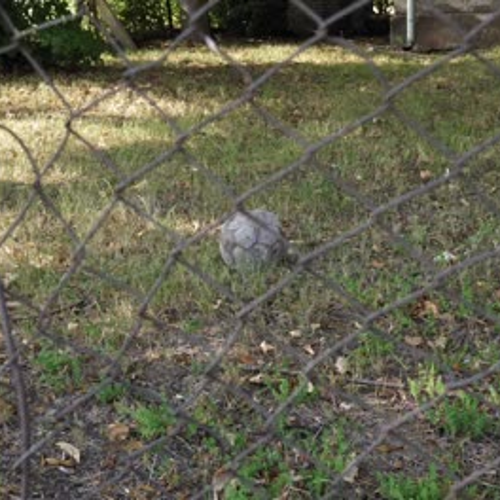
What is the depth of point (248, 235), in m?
3.945
